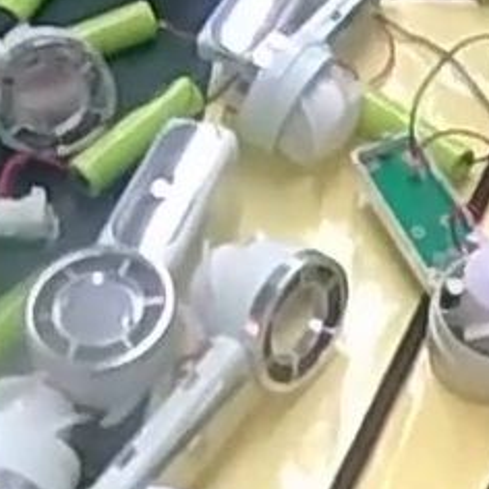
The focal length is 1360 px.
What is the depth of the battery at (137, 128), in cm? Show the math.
Edge pixels: (80, 181), (198, 86)
Physical span: about 5.0 cm
Span in pixels = sqrt((198 - 80)^2 + (181 - 86)^2) = 151 px
Depth = focal length * physical span / span in pixels = 1360 * 5.0 / 151 = 45.0 cm
